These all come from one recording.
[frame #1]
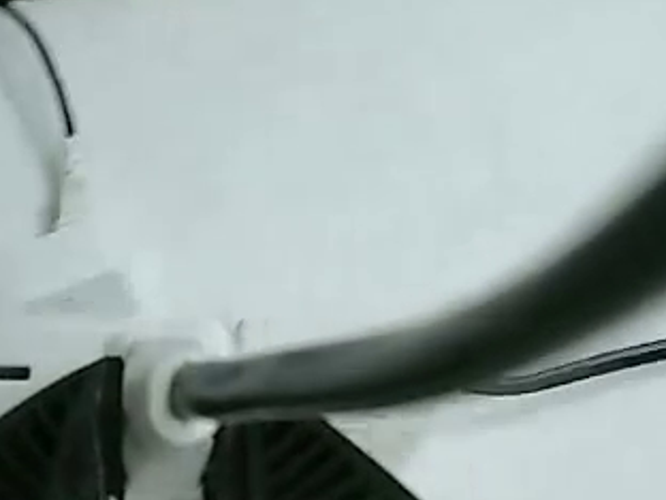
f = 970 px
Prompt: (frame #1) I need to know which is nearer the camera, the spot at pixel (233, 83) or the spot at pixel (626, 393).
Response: The spot at pixel (626, 393)

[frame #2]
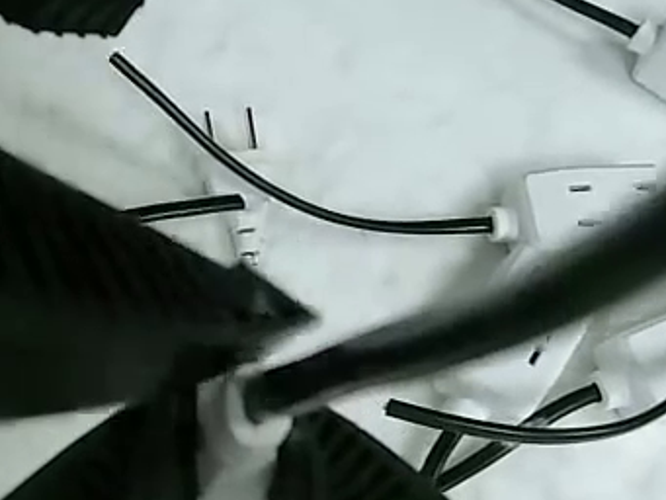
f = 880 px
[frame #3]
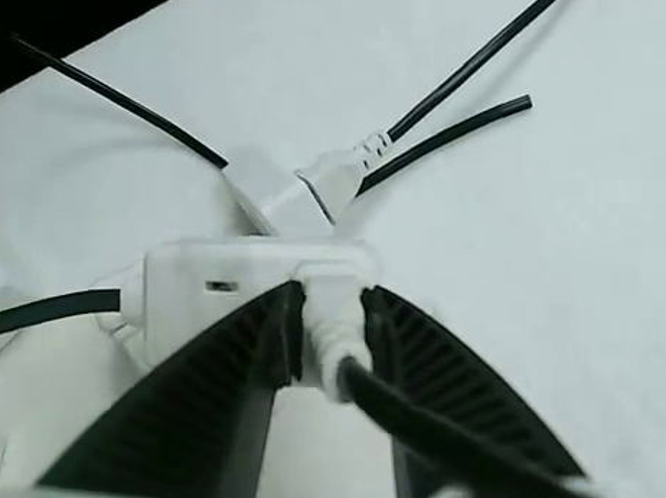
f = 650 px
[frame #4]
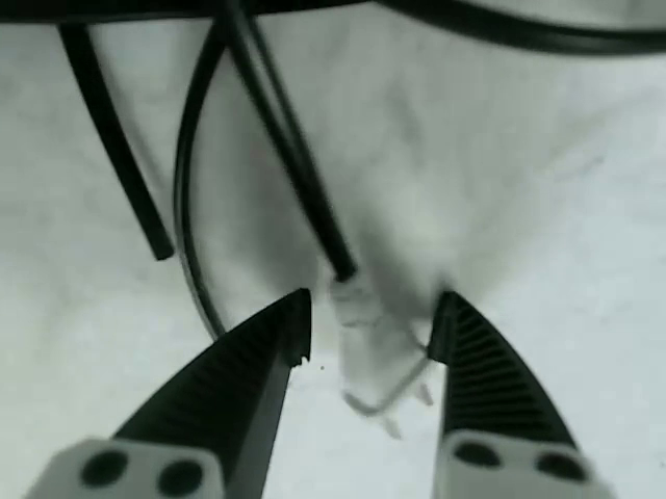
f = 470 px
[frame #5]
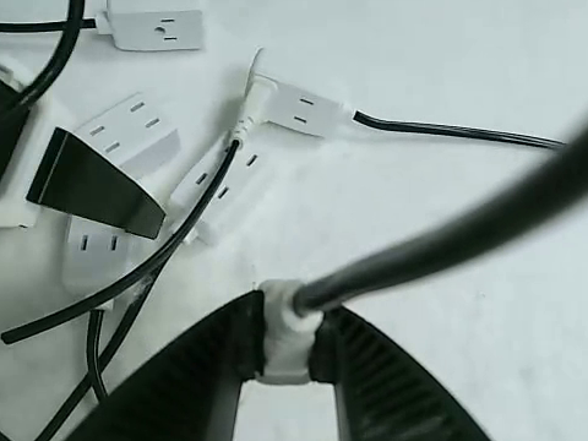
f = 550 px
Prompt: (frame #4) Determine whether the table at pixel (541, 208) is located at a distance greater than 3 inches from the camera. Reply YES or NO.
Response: YES

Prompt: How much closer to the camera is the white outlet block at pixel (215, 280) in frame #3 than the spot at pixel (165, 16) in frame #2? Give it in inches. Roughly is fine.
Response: 6 inches

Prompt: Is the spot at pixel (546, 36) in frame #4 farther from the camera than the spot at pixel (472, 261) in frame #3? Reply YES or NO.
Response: NO

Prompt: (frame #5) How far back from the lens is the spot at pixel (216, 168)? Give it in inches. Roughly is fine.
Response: 10 inches

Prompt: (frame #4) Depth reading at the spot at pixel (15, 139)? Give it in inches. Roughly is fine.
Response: 4 inches

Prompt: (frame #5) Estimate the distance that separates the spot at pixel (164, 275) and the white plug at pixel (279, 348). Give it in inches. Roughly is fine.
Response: 5 inches

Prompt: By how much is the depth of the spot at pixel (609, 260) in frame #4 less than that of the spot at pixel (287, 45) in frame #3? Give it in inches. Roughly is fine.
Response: 7 inches

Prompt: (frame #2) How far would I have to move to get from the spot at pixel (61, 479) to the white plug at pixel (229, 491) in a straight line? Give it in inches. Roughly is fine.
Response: 1 inch

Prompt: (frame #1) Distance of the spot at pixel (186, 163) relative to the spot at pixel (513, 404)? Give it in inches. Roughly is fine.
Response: 5 inches

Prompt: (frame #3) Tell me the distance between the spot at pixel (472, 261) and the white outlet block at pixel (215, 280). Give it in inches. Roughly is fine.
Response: 4 inches

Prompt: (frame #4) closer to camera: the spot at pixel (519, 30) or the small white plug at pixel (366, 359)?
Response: The spot at pixel (519, 30)

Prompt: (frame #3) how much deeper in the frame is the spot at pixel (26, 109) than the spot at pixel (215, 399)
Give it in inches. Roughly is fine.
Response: 10 inches

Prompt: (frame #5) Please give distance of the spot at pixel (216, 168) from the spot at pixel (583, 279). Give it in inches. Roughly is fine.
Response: 7 inches

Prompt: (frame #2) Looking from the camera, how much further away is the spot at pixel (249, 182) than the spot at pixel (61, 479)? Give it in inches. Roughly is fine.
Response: 7 inches

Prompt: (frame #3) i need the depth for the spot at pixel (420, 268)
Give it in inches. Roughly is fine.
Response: 10 inches

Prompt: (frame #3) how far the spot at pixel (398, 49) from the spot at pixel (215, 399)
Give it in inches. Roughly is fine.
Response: 9 inches

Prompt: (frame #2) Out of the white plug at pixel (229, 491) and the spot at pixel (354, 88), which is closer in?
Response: The white plug at pixel (229, 491)

